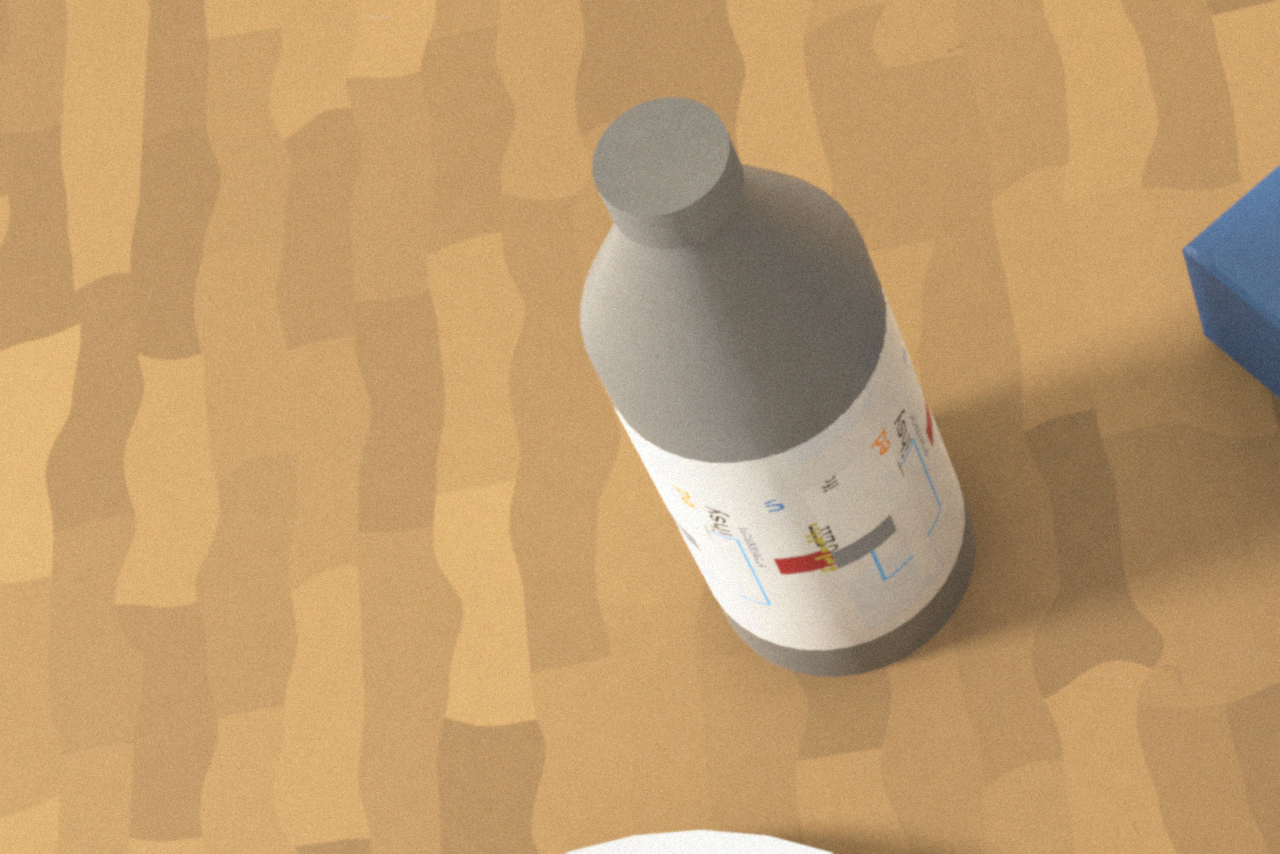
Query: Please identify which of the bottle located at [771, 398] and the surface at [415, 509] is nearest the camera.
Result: The bottle located at [771, 398]
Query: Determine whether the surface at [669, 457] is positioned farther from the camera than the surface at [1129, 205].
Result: No
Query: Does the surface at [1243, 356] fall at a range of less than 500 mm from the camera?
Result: No
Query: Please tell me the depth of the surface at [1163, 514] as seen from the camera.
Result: 918 mm
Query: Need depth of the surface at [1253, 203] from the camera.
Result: 904 mm
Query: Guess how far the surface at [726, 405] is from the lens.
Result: 811 mm
